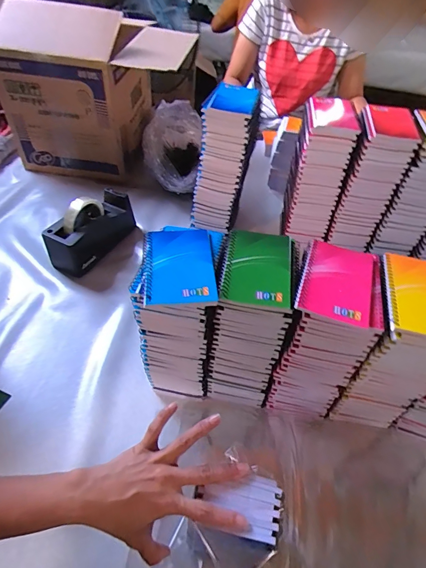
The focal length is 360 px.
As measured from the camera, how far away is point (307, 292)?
0.428m

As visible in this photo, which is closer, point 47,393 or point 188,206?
point 47,393

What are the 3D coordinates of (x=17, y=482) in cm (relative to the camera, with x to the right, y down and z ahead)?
(-18.8, 19.1, 34.9)

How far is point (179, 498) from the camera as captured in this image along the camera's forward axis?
0.363 m

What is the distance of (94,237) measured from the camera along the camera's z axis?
73.1cm

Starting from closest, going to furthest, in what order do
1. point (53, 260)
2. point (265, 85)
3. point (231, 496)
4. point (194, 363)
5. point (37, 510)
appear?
1. point (37, 510)
2. point (231, 496)
3. point (194, 363)
4. point (53, 260)
5. point (265, 85)

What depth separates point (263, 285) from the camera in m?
0.431

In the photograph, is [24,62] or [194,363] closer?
[194,363]

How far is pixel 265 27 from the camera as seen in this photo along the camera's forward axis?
1107mm

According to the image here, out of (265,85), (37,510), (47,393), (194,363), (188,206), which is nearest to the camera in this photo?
(37,510)

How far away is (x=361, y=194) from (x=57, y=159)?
2.403 ft

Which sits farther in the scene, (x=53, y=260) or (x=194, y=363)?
(x=53, y=260)

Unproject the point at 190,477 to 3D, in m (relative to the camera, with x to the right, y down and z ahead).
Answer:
(-0.024, 0.200, 0.377)

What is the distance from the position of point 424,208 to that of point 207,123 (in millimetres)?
454

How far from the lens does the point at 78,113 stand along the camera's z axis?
2.697 ft

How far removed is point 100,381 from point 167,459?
0.253 meters

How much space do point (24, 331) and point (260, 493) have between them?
48.0cm

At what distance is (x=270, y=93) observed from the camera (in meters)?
1.214

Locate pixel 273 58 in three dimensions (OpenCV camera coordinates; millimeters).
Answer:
(188, -702, 1136)

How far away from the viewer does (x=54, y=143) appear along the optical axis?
0.897 m

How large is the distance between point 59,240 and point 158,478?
0.485m

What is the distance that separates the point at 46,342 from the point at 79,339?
0.054 meters

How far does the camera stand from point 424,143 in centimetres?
63.2
